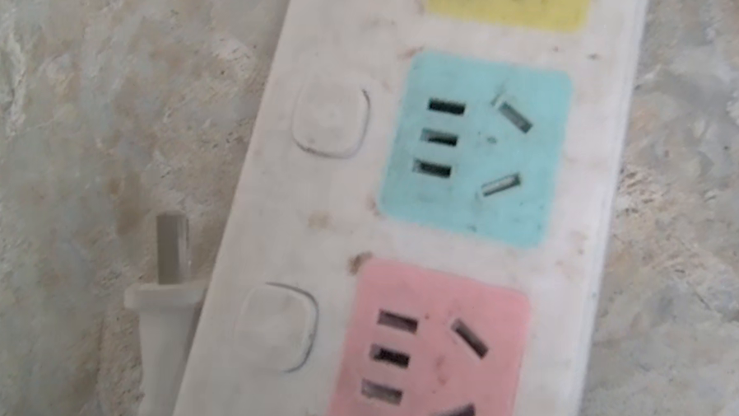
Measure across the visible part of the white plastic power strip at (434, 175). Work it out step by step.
Real size ≈ 8.1 cm
Opposite edges: (250, 144), (611, 205)
Apparent size = √((611 - 250)² + (205 - 144)²) = 366 px
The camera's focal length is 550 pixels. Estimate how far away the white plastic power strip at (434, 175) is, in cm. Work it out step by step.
Distance = focal length · real size / apparent size = 550 · 8.1 / 366 = 12.2 cm
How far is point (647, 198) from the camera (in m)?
0.13
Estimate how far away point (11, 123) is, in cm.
16.6
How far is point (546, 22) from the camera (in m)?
0.12
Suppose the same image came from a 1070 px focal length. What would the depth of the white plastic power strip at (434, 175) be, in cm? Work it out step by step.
Distance = focal length · real size / apparent size = 1070 · 8.1 / 366 = 23.7 cm
